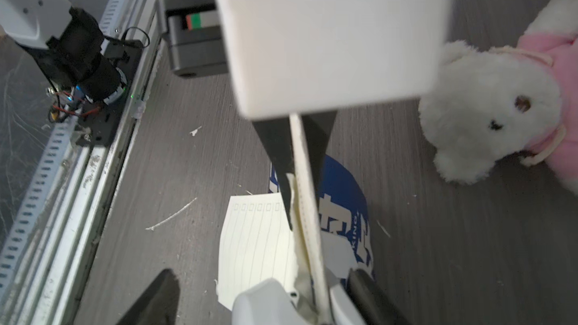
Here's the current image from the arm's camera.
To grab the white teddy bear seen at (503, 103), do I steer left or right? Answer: right
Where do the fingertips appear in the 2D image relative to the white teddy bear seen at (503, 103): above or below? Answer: below
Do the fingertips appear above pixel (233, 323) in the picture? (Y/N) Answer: Y
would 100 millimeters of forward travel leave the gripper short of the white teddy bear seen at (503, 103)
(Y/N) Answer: Y
